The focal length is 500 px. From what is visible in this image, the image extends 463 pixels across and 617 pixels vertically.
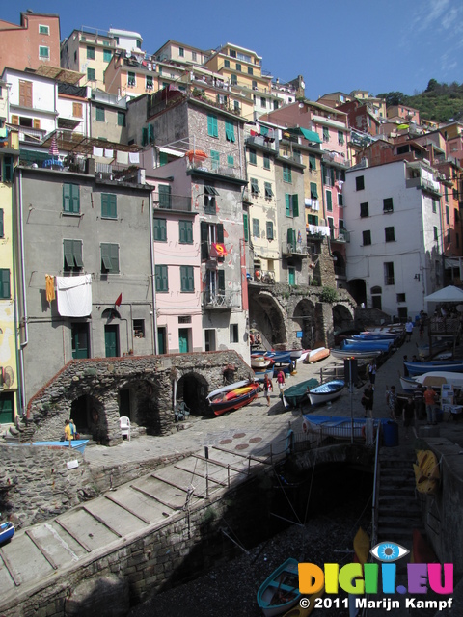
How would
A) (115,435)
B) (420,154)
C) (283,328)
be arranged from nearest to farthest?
1. (115,435)
2. (283,328)
3. (420,154)

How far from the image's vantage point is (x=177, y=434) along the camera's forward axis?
28.6 meters

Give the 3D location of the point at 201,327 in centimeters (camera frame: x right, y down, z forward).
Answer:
(-210, 130, 3462)

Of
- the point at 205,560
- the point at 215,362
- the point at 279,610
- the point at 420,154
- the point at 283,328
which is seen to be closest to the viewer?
the point at 279,610

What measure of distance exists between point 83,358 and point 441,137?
67.6 meters

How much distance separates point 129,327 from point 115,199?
7.70 meters

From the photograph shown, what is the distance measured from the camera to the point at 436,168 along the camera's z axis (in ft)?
220

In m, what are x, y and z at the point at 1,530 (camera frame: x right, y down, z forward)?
(-8.48, 8.19, 18.48)

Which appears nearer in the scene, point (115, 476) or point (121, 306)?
point (115, 476)

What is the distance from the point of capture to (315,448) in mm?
21141

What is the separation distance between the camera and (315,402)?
28172 millimetres

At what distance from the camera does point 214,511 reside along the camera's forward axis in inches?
762

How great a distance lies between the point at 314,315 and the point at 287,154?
17399mm

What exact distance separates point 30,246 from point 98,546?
1595 cm

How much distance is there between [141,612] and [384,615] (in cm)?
885

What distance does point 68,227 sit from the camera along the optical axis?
28000 mm

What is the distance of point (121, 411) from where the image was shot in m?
29.5

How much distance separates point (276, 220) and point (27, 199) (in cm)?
2721

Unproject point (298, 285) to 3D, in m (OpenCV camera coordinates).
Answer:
(6.40, -2.17, 47.91)

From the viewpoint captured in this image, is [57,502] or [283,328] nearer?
[57,502]

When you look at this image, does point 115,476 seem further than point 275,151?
No

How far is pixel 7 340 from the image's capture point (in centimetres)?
2584

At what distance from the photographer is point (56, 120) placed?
4600 cm
